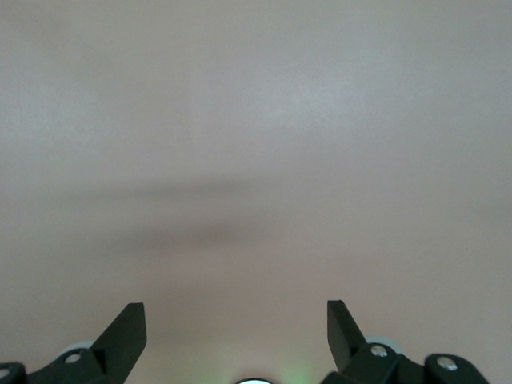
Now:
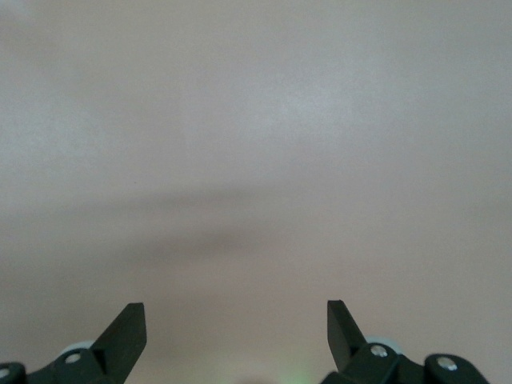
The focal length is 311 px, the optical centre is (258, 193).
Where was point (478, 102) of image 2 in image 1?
[494, 98]
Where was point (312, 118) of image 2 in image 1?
[324, 109]
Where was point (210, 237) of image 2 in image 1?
[216, 228]
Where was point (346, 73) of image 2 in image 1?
[361, 64]
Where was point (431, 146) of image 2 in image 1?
[444, 142]
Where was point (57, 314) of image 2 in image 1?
[58, 301]
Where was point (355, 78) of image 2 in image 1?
[370, 70]
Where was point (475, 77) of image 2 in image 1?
[493, 72]
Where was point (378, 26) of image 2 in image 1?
[396, 16]
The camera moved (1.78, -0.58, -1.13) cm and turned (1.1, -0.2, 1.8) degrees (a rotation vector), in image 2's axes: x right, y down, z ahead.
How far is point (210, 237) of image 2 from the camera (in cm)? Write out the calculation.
Same point in image 1: (216, 228)
Lens distortion: small
With the camera's turn undone = (216, 228) rotated by (-1.1, 0.2, -1.8) degrees = (218, 235)
Parallax in x = 218 - 210 = 8 px, too small to triangulate
Depth ≈ 63.9 cm
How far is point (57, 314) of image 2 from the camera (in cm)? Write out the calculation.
Same point in image 1: (58, 301)
Lens distortion: small
With the camera's turn undone = (58, 301) rotated by (-1.1, 0.2, -1.8) degrees = (62, 314)
Parallax in x = 62 - 57 = 5 px, too small to triangulate
Depth ≈ 67.3 cm
